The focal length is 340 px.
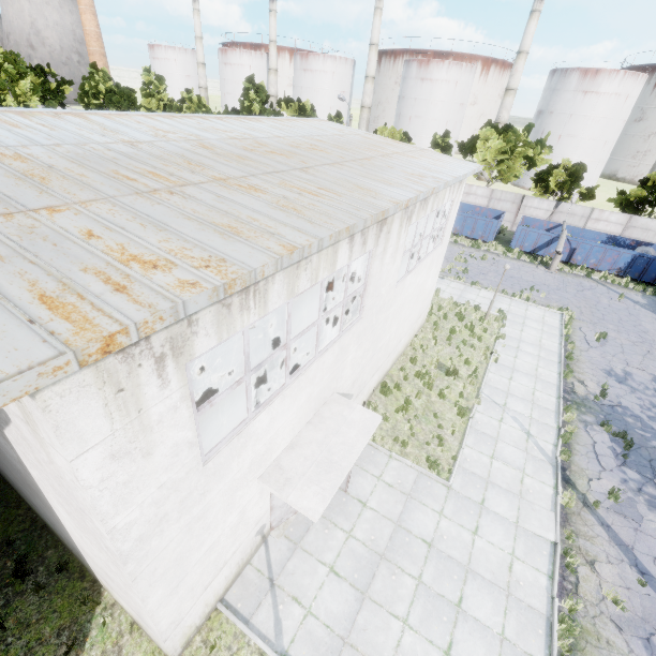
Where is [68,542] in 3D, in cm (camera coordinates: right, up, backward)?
(-583, -482, -781)

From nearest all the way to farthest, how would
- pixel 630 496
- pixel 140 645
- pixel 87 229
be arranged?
pixel 87 229 < pixel 140 645 < pixel 630 496

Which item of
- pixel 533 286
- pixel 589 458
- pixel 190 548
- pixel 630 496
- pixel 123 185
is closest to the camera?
pixel 123 185

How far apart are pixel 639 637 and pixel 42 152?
1620cm

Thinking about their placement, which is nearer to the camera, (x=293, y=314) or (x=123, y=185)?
(x=123, y=185)

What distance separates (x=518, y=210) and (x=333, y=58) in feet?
182

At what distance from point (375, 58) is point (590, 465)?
73663 mm

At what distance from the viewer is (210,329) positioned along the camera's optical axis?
4410 millimetres

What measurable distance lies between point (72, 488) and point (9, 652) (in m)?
6.58

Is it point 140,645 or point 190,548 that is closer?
point 190,548

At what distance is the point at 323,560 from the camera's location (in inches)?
350

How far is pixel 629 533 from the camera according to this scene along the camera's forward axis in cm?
1017

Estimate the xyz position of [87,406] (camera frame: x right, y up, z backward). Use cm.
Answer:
(-231, -76, -333)

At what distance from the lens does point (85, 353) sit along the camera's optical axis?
2693 millimetres

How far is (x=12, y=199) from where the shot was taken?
436 centimetres

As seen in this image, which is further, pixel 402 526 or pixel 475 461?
pixel 475 461

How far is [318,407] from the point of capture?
9031mm

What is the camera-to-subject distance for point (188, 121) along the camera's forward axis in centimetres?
1052

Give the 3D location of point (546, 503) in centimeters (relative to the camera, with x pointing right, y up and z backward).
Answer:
(685, -549, -1074)

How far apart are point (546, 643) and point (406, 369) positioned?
9092mm

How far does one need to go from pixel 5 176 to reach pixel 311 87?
8071cm

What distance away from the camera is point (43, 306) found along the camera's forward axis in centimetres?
293

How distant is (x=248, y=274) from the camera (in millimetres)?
4023
